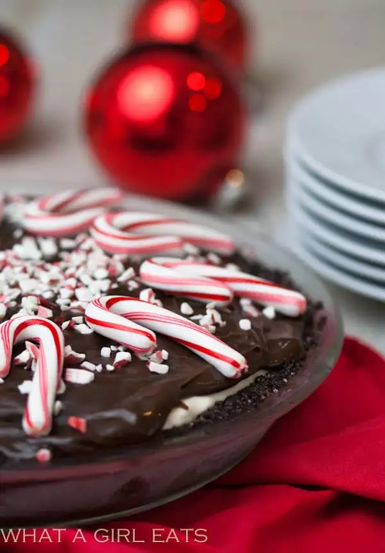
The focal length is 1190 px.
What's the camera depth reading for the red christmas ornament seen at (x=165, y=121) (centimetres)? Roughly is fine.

about 51cm

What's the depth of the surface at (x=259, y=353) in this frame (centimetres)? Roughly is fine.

about 38cm

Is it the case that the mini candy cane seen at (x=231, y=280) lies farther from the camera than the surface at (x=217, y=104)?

nope

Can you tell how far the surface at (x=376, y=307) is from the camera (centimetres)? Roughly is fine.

about 46cm

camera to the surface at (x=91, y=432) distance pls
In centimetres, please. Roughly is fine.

about 34cm

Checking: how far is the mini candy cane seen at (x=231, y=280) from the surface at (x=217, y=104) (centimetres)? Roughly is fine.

about 14cm

